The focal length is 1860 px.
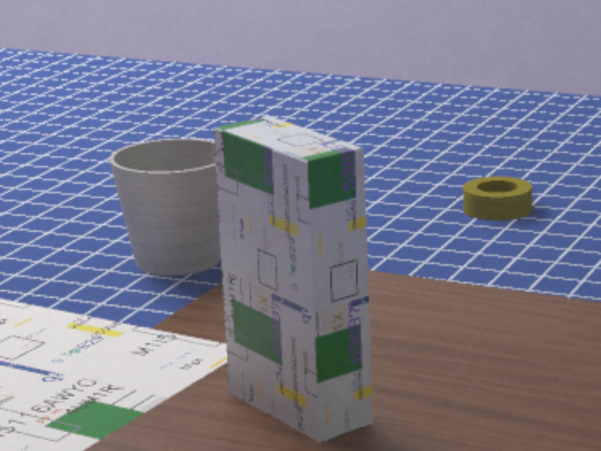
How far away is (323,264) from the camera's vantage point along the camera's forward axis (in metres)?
1.017

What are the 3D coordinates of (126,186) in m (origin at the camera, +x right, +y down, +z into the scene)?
(-0.120, -0.027, 1.305)

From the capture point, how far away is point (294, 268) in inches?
40.47

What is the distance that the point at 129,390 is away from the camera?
1.130m

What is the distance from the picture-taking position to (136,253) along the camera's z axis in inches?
52.48

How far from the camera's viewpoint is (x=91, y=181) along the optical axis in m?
1.549

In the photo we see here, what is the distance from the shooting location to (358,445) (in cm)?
104.2

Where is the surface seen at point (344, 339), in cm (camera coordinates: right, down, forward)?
(2.4, 6.3, 103.9)

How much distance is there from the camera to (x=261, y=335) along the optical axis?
1.072 metres

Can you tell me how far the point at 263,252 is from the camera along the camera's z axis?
3.447 ft

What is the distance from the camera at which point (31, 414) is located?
3.618 ft
